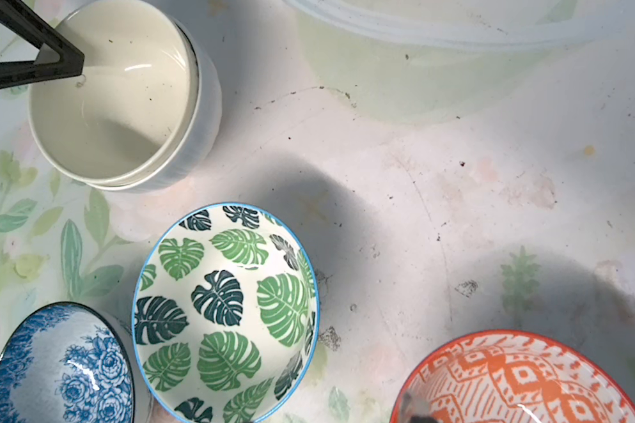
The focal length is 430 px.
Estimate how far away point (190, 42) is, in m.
0.28
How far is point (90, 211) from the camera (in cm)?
36.4
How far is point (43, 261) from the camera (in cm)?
37.0
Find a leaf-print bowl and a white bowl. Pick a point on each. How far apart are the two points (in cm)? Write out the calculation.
Leaf-print bowl: at (227, 292), depth ≈ 30.0 cm
White bowl: at (108, 119), depth ≈ 31.0 cm
Difference across the image ≈ 14.4 cm
Depth difference = 31.0 - 30.0 = 1.0 cm
Distance = √(difference across the image² + depth difference²) = √(14.4² + 1.0²) = 14.4 cm
